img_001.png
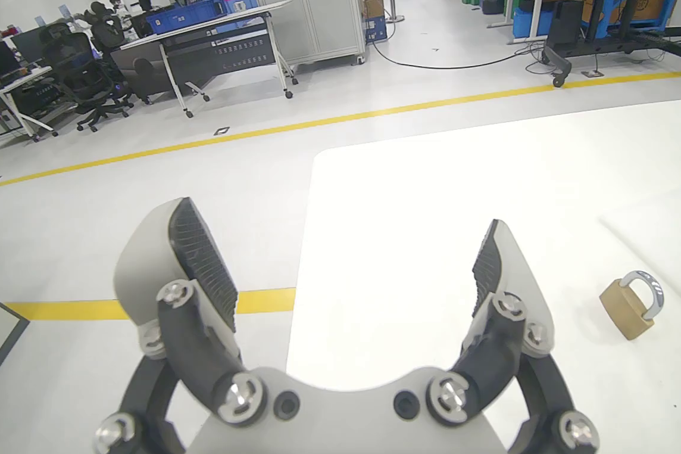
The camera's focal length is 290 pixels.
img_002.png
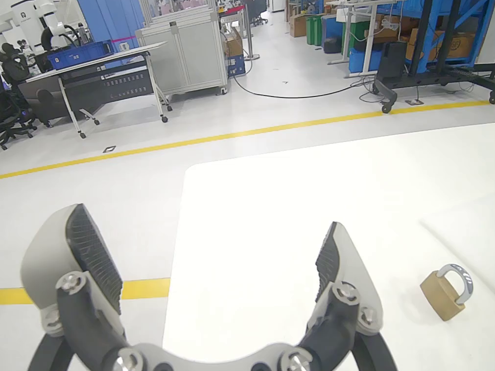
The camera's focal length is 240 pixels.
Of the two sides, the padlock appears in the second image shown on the right.
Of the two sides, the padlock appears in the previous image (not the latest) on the right.
